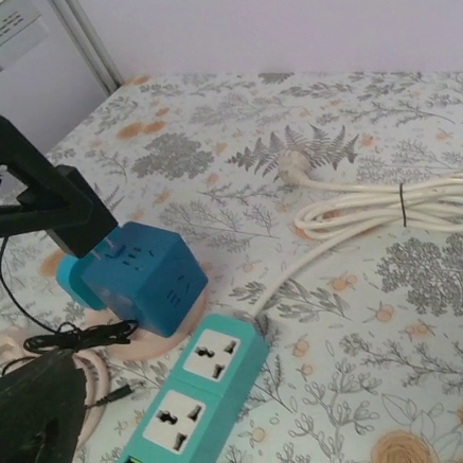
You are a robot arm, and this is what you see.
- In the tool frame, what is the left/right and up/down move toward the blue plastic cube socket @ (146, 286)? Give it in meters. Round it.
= left by 0.11 and down by 0.11
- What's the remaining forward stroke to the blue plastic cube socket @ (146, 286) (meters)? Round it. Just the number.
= 0.19
